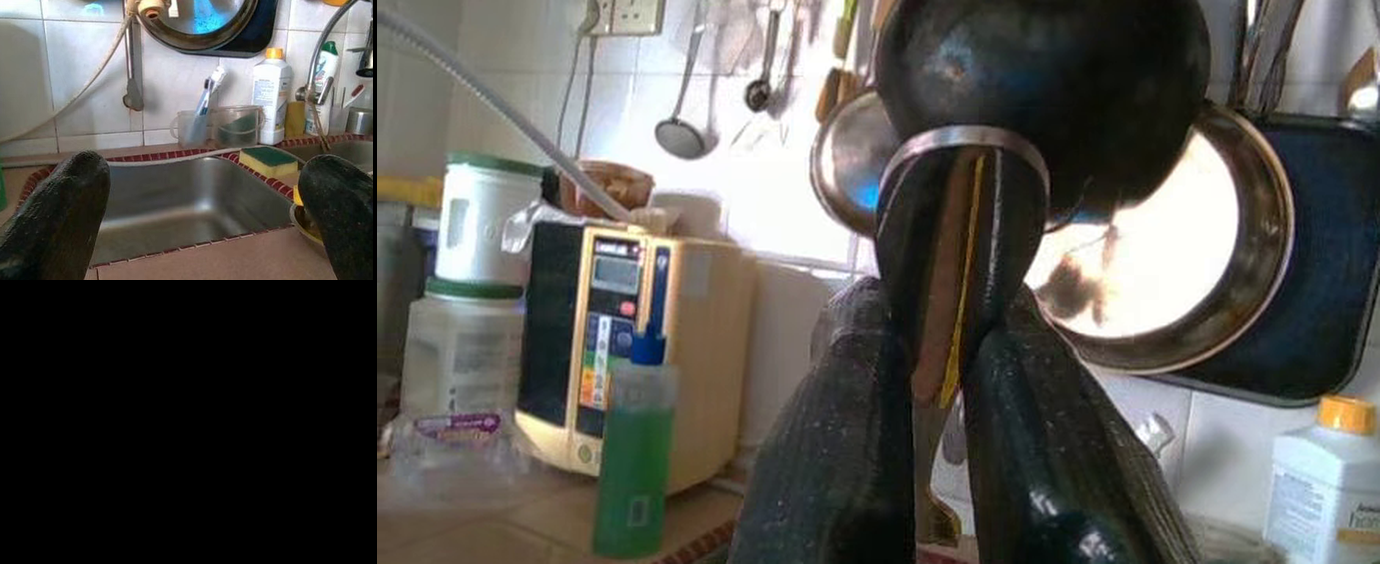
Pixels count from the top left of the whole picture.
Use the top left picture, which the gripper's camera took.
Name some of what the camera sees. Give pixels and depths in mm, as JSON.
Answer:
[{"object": "wall", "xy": [161, 80], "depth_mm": 699}]

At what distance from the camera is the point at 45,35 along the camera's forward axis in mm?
599

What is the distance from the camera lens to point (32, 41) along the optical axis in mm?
594

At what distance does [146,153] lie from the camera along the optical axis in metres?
0.677

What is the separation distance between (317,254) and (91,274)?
9.58 inches

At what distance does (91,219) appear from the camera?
8.4 centimetres

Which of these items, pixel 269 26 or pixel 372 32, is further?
pixel 269 26

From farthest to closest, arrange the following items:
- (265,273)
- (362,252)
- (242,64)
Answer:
1. (242,64)
2. (265,273)
3. (362,252)

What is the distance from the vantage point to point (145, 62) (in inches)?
26.59

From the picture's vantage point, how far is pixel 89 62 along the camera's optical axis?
2.094ft

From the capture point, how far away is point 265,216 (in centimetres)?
54.8

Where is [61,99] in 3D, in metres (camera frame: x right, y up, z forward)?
(-0.260, 0.084, 0.638)

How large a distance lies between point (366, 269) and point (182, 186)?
2.047 feet

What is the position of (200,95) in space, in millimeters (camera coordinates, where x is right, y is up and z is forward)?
(34, 108, 741)

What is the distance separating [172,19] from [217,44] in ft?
0.382

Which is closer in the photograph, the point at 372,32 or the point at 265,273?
the point at 265,273

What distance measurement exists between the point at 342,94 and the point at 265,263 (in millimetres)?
728

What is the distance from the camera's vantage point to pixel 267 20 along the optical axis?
69.8 cm
